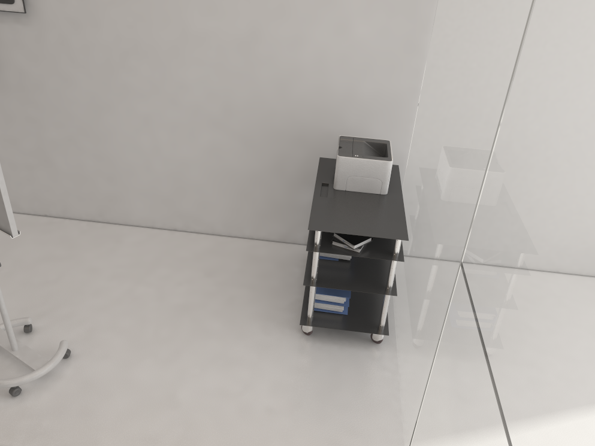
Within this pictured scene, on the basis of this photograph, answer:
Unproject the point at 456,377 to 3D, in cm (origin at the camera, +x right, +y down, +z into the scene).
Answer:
(59, 57, 196)

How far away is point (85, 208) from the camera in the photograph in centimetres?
443

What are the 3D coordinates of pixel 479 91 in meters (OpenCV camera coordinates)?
(0.71, -0.51, 2.07)

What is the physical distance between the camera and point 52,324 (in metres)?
3.43

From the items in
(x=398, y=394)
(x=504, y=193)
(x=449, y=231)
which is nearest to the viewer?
(x=504, y=193)

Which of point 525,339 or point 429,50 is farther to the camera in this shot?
point 429,50

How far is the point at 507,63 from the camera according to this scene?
1.76m

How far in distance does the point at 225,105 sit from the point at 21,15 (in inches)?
59.0

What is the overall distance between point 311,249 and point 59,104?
229 centimetres

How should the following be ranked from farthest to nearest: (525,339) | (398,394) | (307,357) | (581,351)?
(307,357) > (398,394) > (525,339) > (581,351)

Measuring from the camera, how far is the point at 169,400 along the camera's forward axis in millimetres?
2987

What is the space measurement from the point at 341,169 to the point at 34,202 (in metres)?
2.72

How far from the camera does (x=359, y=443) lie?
2824 millimetres

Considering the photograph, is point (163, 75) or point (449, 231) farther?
point (163, 75)

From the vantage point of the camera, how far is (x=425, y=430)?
2381 millimetres

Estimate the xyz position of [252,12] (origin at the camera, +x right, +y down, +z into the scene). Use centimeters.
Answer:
(-29, -138, 347)

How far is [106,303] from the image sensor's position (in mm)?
3628

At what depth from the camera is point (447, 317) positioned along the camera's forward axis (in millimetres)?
2188

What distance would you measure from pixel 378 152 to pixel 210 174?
1.35 m

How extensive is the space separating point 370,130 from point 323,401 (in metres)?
1.89

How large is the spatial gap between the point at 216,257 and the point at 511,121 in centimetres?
288

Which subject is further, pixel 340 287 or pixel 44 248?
pixel 44 248

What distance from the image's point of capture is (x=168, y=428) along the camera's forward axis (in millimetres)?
2830
